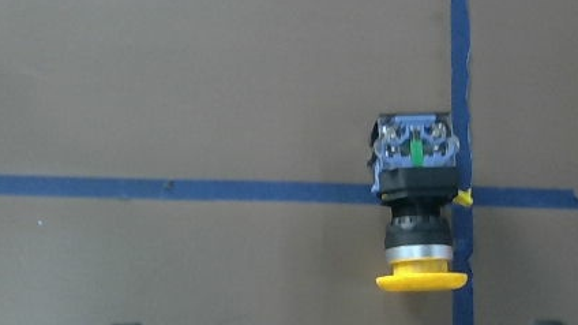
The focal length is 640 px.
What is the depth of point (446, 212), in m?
0.302
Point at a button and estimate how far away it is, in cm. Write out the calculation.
Location: (420, 201)
Edges: (415, 113), (428, 292)
Span in pixels = sqrt((428 - 415)^2 + (292 - 113)^2) = 179 px
True span ≈ 7.7 cm
Depth = focal length * true span / span in pixels = 640 * 7.7 / 179 = 27.5 cm
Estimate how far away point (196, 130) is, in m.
0.304
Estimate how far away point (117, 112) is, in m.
0.304
